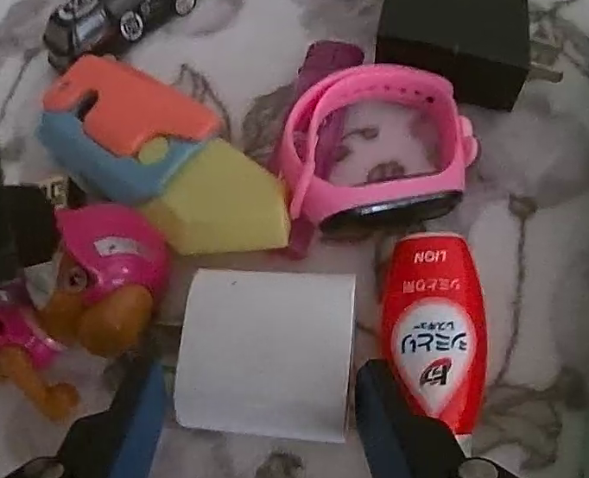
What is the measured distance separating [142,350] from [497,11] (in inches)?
6.27

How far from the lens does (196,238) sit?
0.149 m

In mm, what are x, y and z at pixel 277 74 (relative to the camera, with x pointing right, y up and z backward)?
(-6, 61, -190)

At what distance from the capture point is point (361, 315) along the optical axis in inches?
5.97

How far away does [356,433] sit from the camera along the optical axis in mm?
138

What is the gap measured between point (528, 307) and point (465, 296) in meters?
0.030

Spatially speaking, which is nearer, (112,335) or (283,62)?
(112,335)

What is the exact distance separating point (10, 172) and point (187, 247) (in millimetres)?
95

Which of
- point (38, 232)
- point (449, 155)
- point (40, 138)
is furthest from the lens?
point (40, 138)

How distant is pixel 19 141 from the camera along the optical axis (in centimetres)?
19.4

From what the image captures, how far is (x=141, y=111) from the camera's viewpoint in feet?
0.536

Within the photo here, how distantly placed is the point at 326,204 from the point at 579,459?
103mm

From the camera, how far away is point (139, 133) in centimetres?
16.0

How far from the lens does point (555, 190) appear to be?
16.0 centimetres

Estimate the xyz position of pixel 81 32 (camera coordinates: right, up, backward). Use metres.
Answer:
(-0.081, 0.080, -0.183)

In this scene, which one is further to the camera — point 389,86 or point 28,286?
point 389,86

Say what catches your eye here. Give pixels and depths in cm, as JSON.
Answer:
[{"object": "pink watch", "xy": [376, 150], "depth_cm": 17.3}, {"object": "black adapter", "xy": [453, 38], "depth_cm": 15.6}, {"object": "white block", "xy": [268, 357], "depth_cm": 12.4}, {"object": "red tube", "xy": [432, 331], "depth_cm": 12.9}]

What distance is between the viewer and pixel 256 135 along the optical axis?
0.589 feet
